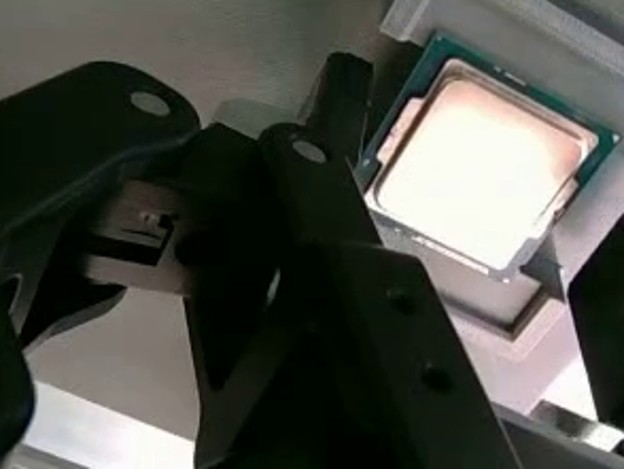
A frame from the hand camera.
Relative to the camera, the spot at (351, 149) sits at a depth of 12.4 centimetres.
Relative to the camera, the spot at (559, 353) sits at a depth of 18.1 centimetres.
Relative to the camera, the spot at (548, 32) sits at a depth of 13.1 centimetres.
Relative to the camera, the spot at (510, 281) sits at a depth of 16.0 centimetres.
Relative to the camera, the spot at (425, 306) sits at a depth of 8.9 centimetres.
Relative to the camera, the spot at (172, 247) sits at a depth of 11.4 centimetres.
